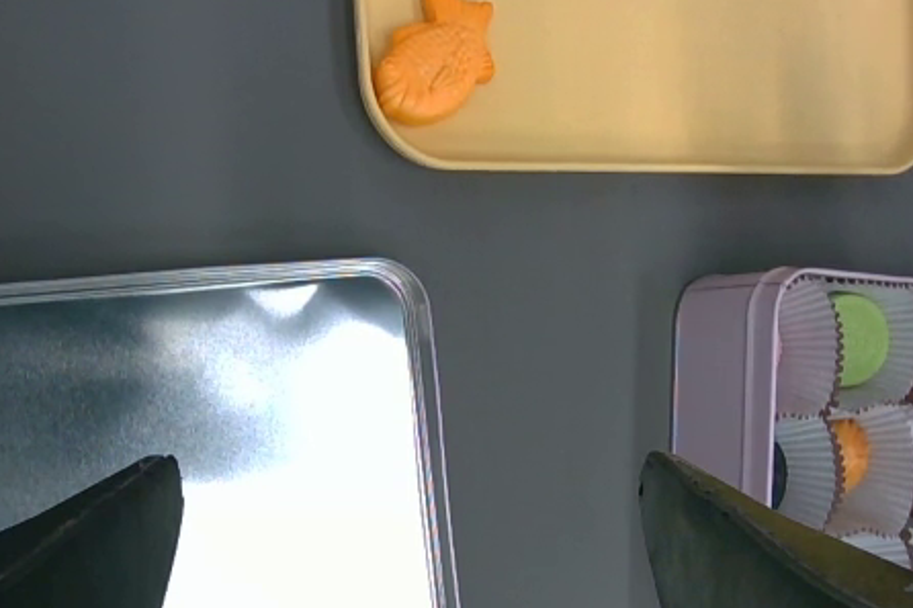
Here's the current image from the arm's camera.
<question>Checking: how far is the irregular orange cookie @ 437,62 from the yellow tray @ 776,54? Reply in plain English.</question>
<answer>As the crow flies, the irregular orange cookie @ 437,62 to the yellow tray @ 776,54 is 7.4 inches.</answer>
<question>Would you mind estimating how wide the irregular orange cookie @ 437,62 is? Reply in plain English.</question>
<answer>To grasp the irregular orange cookie @ 437,62, the gripper must open about 1.5 inches.</answer>
<question>Compute the depth of the irregular orange cookie @ 437,62 in camera coordinates. Reply in plain English.</question>
<answer>The irregular orange cookie @ 437,62 appears at a camera distance of 11.6 inches.</answer>
